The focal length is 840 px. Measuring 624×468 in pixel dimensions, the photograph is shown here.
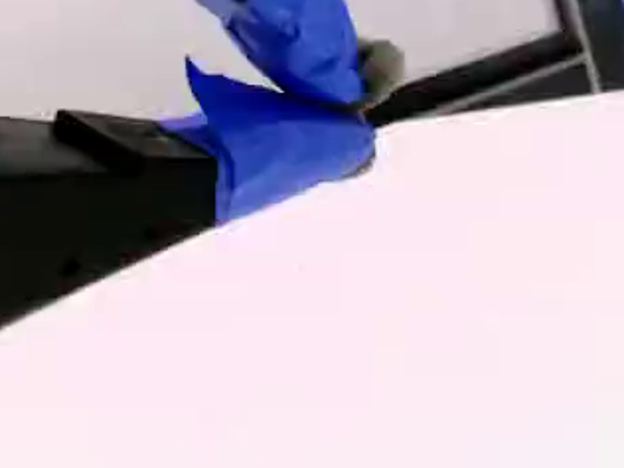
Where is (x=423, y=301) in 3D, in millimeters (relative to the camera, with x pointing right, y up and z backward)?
(43, -28, -328)

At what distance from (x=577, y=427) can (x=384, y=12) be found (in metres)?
1.061

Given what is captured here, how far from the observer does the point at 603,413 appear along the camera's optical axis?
0.193 m

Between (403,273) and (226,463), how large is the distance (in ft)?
0.513

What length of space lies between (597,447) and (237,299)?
0.276m

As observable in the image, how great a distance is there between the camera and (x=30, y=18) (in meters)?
0.987

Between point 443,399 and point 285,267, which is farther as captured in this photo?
point 285,267

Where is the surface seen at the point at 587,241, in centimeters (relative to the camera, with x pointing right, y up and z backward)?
(11.0, -0.4, -33.1)

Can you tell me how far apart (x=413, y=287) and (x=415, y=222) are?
0.140m

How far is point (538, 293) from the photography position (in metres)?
0.290

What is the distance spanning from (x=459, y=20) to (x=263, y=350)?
3.272 feet

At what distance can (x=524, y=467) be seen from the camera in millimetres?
184

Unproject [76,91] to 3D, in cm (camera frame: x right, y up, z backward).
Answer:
(-26.3, 18.1, -101.4)

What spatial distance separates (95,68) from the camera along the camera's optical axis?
1016mm

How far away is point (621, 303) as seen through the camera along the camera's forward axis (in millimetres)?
253

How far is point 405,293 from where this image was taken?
0.349m

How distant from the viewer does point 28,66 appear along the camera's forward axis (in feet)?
3.262

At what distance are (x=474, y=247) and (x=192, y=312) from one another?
148 millimetres

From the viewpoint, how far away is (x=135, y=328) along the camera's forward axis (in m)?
0.452
